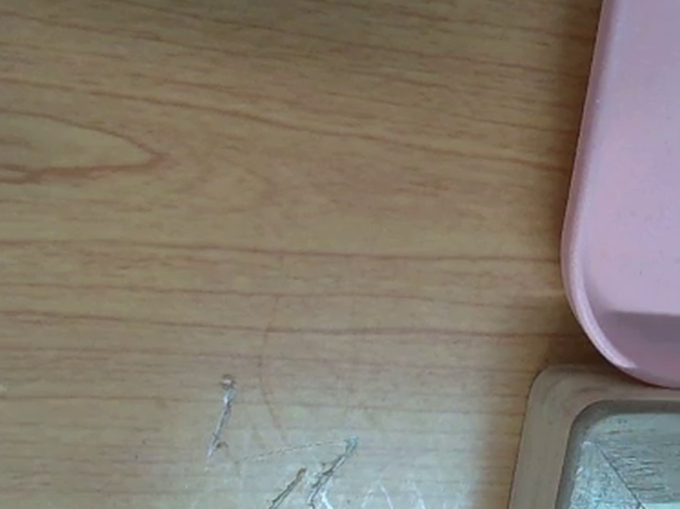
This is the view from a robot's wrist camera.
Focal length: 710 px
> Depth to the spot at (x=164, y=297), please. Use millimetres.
around 153 mm
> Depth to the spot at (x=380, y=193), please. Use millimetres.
around 155 mm
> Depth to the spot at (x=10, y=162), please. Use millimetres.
around 142 mm
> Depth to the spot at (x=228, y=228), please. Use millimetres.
around 152 mm
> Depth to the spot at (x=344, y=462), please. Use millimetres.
around 168 mm
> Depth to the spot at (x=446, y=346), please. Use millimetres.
around 165 mm
